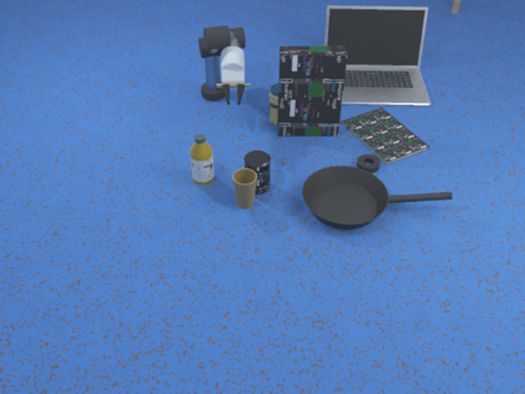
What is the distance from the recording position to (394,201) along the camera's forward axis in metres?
1.613

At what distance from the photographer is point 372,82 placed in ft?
6.901

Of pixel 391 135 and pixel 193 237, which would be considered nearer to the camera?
pixel 193 237

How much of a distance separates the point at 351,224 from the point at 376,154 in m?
0.364

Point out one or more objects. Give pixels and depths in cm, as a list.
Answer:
- pan (353, 197): 167.4 cm

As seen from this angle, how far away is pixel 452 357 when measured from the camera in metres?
1.301

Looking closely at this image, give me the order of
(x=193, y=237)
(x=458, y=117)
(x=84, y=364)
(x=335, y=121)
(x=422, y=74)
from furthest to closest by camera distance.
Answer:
(x=422, y=74) > (x=458, y=117) > (x=335, y=121) > (x=193, y=237) > (x=84, y=364)

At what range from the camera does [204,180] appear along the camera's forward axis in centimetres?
169.9

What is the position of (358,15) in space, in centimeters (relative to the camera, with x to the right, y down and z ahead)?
(34.3, -64.6, 209.4)

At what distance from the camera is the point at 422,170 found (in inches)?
69.68

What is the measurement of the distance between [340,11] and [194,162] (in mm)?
847

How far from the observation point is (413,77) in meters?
2.132

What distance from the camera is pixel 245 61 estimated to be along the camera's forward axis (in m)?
2.228

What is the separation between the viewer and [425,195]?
5.237ft

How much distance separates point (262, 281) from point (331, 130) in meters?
0.630

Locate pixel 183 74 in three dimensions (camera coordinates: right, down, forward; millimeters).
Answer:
(-290, -450, 2160)

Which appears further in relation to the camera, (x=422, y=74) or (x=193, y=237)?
(x=422, y=74)

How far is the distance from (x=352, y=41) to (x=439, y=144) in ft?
1.766
